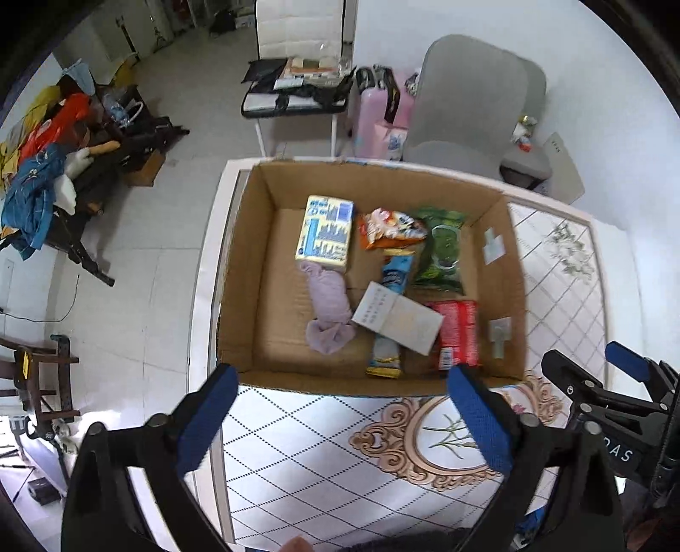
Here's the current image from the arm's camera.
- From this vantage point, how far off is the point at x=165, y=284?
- Roughly 109 cm
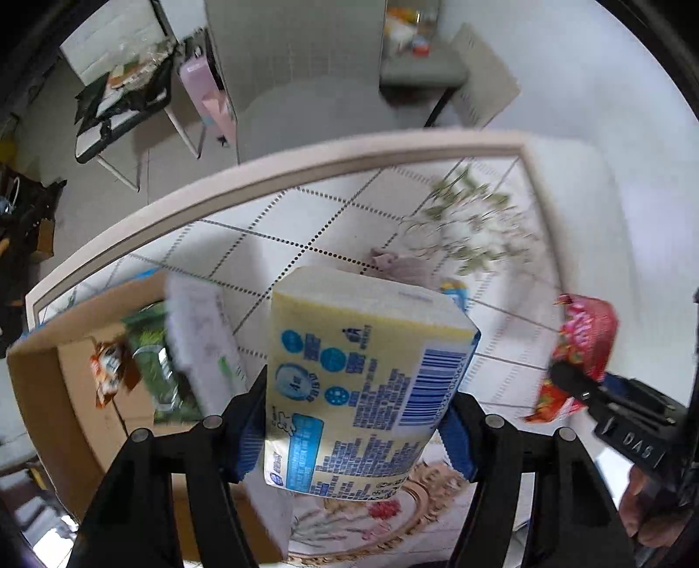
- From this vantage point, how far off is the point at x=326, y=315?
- Roughly 7 cm
